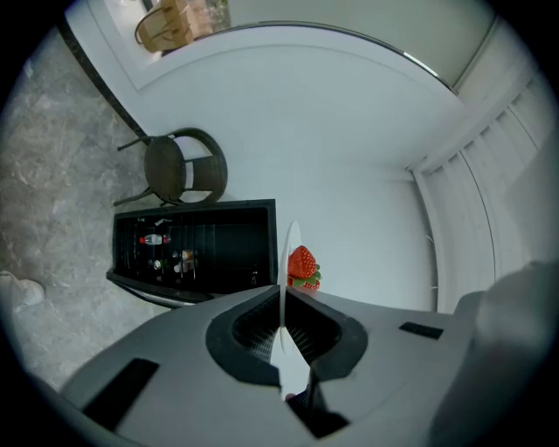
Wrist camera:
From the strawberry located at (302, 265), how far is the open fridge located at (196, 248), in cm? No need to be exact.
The real-world distance between the strawberry located at (302, 265) and the open fridge located at (196, 248) is approximately 84 cm.
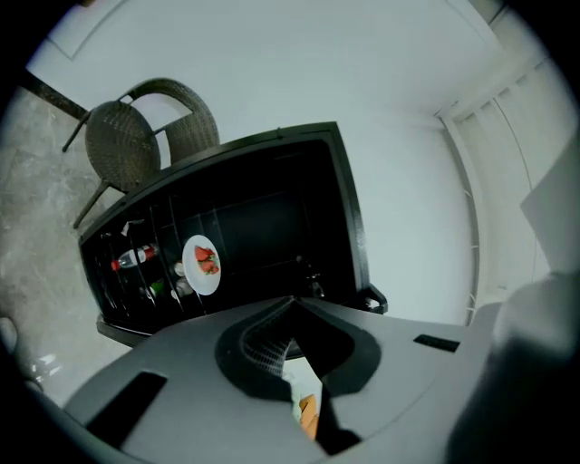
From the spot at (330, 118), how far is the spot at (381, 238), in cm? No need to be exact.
The real-world distance between the spot at (330, 118) and the spot at (381, 238) is approximately 84 cm.
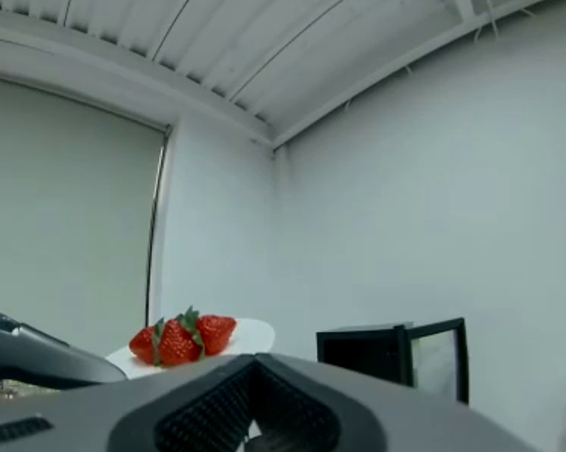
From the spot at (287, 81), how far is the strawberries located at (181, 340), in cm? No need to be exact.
The real-world distance between the spot at (287, 81) and the strawberries located at (181, 340) is approximately 205 cm.
